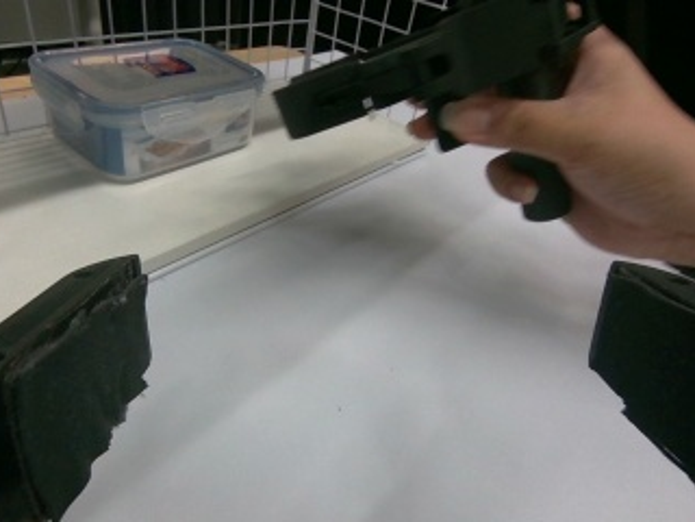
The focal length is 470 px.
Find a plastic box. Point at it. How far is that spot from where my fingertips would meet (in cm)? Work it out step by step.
Where the fingertips would meet: pixel (366, 292), depth ≈ 11.4 cm
Plastic box: pixel (148, 101), depth ≈ 25.8 cm
Forward = object depth - fingertip depth = 25.8 - 11.4 = 14.4 cm
Right of the fingertips ≈ -10.7 cm
Down from the fingertips ≈ -9.5 cm
Straight-line distance = √(forward² + right² + down²) = √(14.4² + (-10.7)² + (-9.5)²) = 20.3 cm
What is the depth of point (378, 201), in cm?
34.7
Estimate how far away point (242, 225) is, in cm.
27.9
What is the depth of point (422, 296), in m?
0.270
